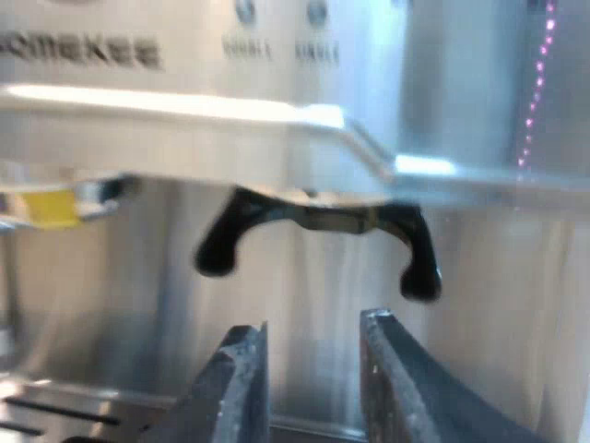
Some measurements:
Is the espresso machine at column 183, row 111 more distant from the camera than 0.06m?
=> yes
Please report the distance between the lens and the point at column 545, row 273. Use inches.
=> About 9.4in from the camera.
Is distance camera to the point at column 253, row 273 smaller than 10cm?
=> no
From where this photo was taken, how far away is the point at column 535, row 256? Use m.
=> It's roughly 0.237m from the lens.
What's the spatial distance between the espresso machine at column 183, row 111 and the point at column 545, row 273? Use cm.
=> Just about 18.1cm.
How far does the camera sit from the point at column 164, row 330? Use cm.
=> 28.3cm.
